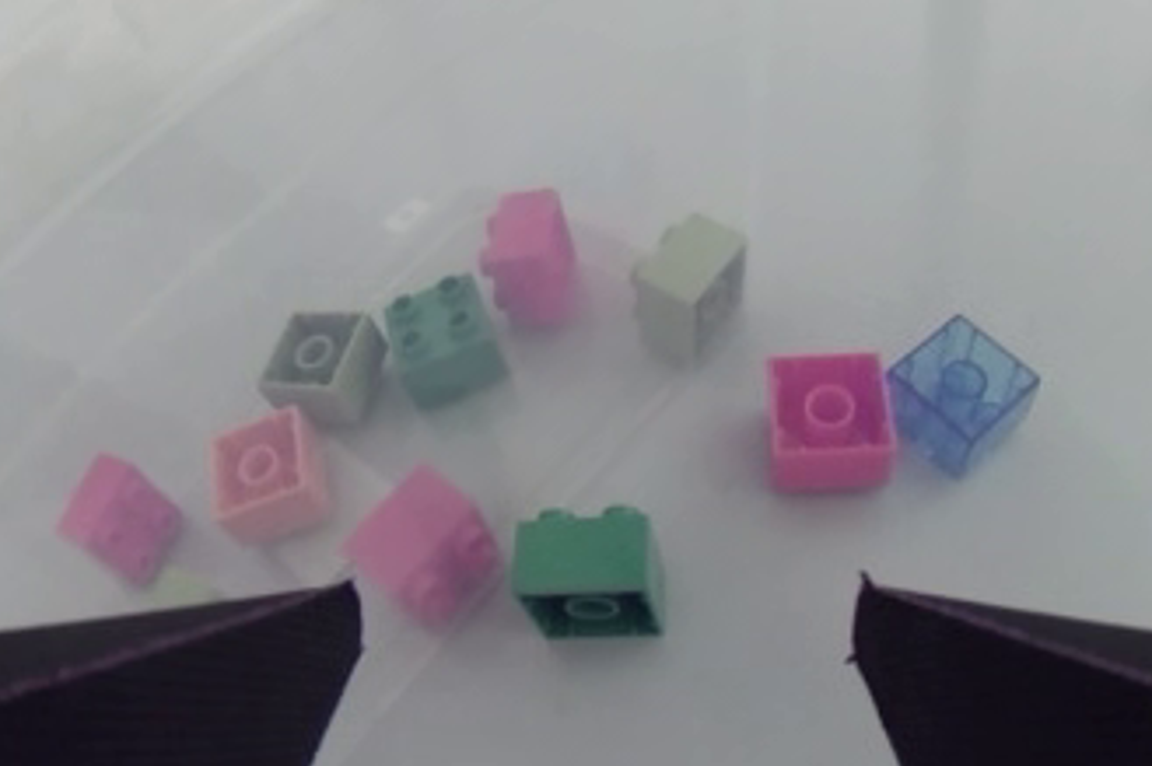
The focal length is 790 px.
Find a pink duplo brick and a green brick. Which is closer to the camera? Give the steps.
Pink duplo brick: pixel (120, 515), depth: about 21.2 cm
Green brick: pixel (586, 561), depth: about 17.6 cm
Depths: 17.6 < 21.2
Closer: green brick
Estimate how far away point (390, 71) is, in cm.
39.8
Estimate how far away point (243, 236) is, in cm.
33.2
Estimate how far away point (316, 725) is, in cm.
8.8
